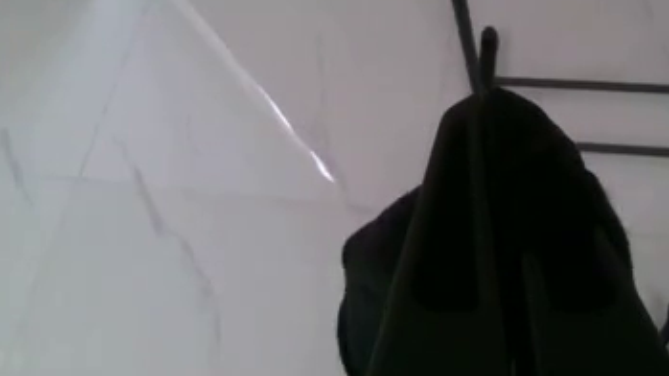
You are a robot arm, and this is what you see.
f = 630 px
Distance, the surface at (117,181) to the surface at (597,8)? 1.13 m
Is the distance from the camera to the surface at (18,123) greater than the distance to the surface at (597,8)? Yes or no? Yes
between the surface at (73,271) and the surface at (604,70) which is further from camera The surface at (73,271)
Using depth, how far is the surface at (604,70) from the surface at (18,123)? 1.36 m
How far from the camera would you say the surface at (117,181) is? 1.46 m
